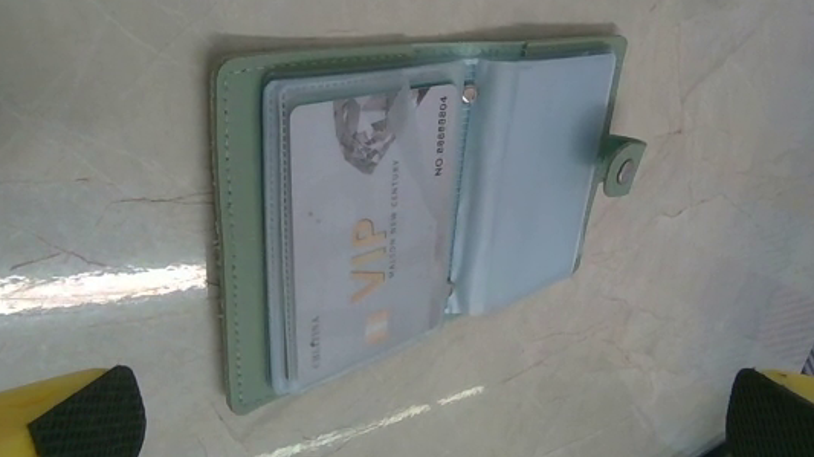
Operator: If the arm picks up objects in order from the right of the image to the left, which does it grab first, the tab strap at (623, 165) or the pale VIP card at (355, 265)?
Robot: The tab strap.
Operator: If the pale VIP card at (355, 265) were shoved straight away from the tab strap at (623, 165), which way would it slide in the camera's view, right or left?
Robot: Left.
